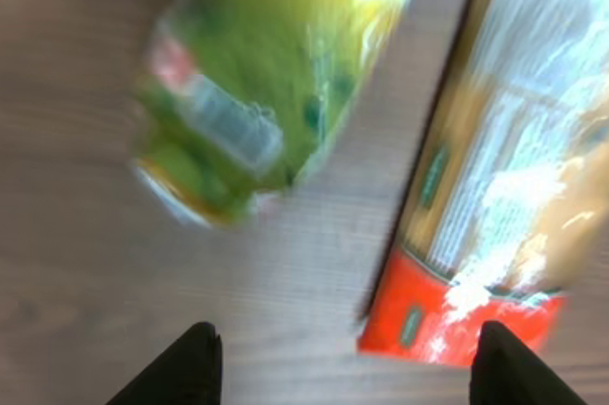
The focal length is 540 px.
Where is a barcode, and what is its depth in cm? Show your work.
Pixel: (234, 124)
Edge pixels: (187, 92), (279, 154)
Size in the image = sqrt((279 - 187)^2 + (154 - 92)^2) = 111 px
Real size: about 3.8 cm
Distance from the camera = focal length * real size / size in the image = 540 * 3.8 / 111 = 18.5 cm
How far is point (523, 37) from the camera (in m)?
0.182
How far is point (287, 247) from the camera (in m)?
0.258
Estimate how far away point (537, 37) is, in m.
0.179
